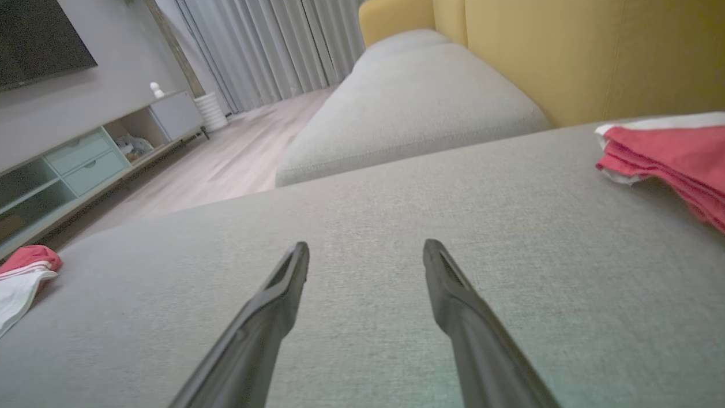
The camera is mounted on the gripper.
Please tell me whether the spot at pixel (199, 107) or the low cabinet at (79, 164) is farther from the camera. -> The spot at pixel (199, 107).
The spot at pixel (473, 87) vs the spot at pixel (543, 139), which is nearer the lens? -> The spot at pixel (543, 139).
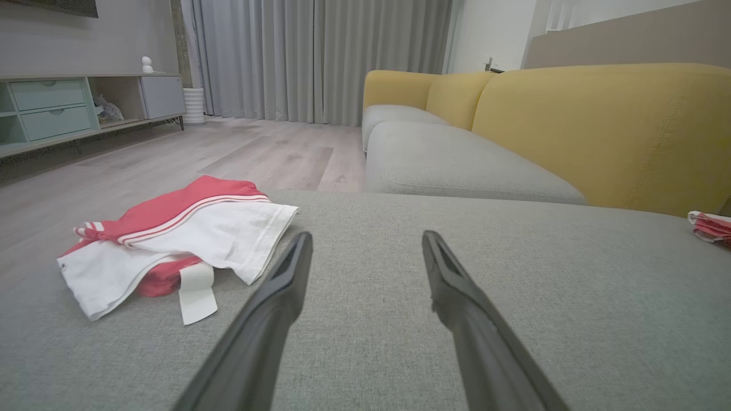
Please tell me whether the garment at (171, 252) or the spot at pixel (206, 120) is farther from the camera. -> The spot at pixel (206, 120).
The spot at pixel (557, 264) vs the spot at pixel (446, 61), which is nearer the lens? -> The spot at pixel (557, 264).
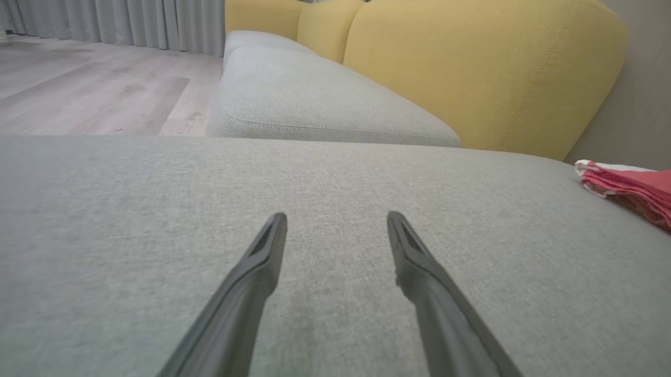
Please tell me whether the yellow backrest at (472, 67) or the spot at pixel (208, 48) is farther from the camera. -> The spot at pixel (208, 48).
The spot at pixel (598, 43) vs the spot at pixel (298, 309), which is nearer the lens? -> The spot at pixel (298, 309).
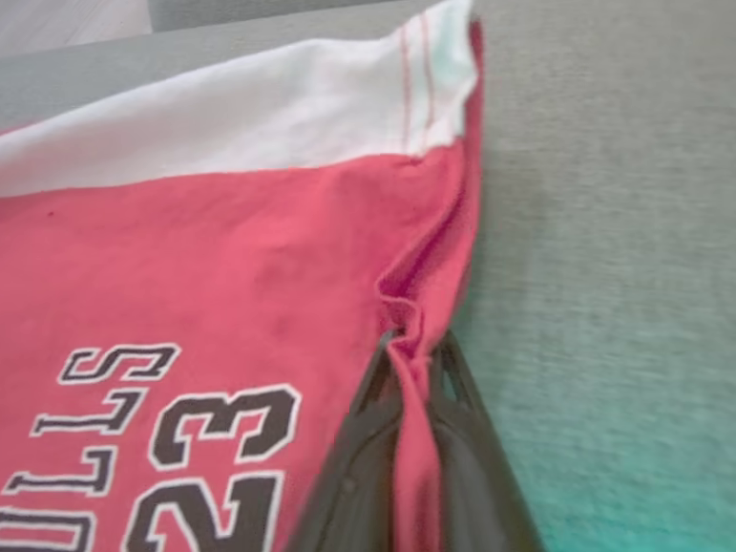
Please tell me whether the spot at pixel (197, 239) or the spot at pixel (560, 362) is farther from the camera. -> The spot at pixel (197, 239).
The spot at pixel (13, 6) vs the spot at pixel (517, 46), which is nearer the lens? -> The spot at pixel (517, 46).
